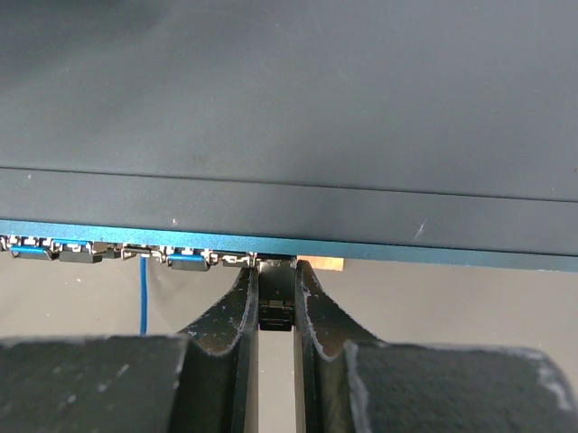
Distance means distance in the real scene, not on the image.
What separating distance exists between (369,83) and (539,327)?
0.43 meters

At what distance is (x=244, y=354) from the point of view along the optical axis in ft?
0.22

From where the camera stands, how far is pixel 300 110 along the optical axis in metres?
0.10

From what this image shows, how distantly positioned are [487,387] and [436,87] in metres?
0.09

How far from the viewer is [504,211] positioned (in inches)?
4.02

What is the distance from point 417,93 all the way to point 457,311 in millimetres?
365

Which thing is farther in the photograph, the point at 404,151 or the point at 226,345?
the point at 404,151

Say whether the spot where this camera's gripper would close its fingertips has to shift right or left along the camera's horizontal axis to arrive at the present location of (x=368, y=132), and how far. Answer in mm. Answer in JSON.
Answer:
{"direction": "right", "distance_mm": 27}

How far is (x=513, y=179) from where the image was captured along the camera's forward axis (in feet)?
0.34

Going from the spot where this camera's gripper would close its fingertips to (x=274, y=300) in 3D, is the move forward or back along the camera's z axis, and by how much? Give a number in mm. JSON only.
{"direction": "back", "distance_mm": 24}

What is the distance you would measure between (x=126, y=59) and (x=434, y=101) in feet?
0.31

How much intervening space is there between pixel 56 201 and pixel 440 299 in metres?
0.40

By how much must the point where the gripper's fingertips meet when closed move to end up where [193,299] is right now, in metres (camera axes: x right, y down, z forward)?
(-0.105, 0.070, 0.253)

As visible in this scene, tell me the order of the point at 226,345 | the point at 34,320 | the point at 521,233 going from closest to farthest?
the point at 226,345, the point at 521,233, the point at 34,320

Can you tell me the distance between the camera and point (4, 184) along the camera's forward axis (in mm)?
107

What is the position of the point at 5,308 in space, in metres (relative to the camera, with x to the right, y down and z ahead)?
(-0.325, 0.103, 0.401)

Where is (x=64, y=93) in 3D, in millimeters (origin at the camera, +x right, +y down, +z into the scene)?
(-68, -39, 107)

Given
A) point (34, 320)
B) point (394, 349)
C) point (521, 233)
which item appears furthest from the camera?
point (34, 320)

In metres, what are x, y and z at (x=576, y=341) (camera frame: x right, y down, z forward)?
(0.329, 0.140, 0.401)

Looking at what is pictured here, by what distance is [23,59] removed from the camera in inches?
4.23

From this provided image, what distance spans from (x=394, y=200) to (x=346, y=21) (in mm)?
55

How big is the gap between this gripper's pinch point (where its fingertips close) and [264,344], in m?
0.28

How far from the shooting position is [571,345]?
0.40m

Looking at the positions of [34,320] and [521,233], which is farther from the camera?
[34,320]

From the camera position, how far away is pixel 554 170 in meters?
0.10

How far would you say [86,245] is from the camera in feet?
0.38

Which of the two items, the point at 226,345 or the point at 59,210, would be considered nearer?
the point at 226,345
